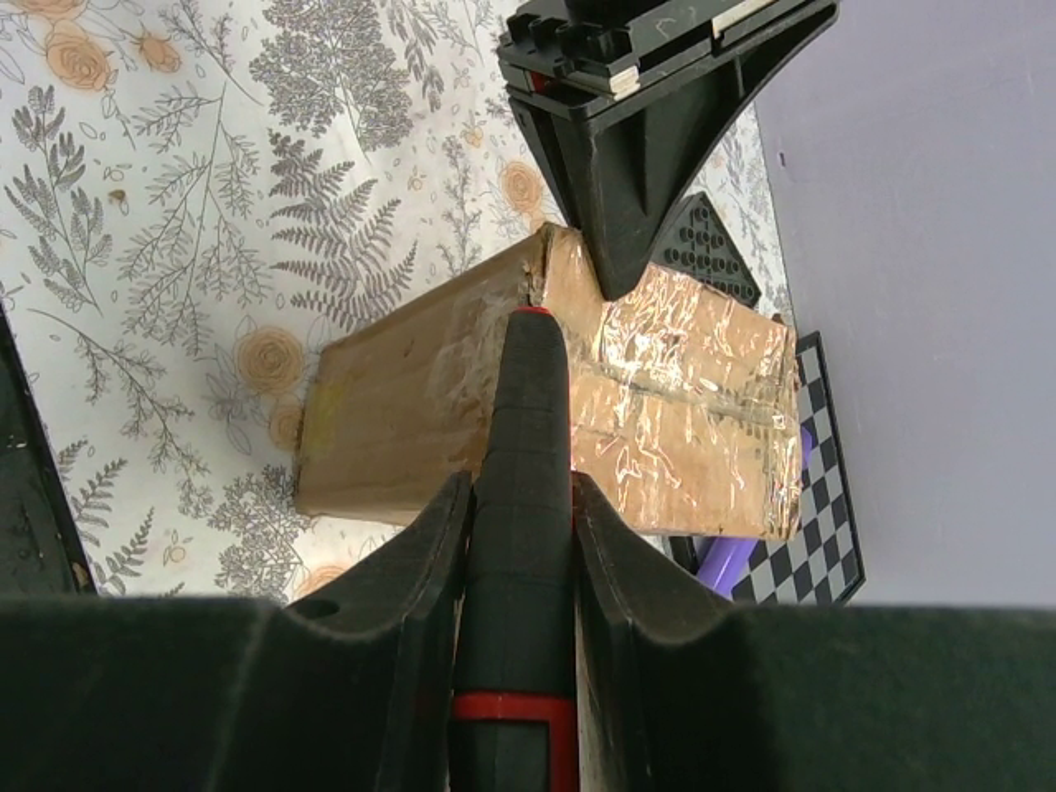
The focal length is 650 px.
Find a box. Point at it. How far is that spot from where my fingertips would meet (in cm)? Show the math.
Where the fingertips would meet: pixel (522, 486), depth: about 14.9 cm
Box: pixel (680, 375), depth: about 27.7 cm
Forward = object depth - fingertip depth = 27.7 - 14.9 = 12.8 cm
Right of the fingertips: about 6.6 cm
Down from the fingertips: about -3.1 cm
Distance = sqrt(forward^2 + right^2 + down^2) = sqrt(12.8^2 + 6.6^2 + (-3.1)^2) = 14.7 cm
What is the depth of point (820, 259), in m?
0.743
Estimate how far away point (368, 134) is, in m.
0.422
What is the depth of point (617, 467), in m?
0.246
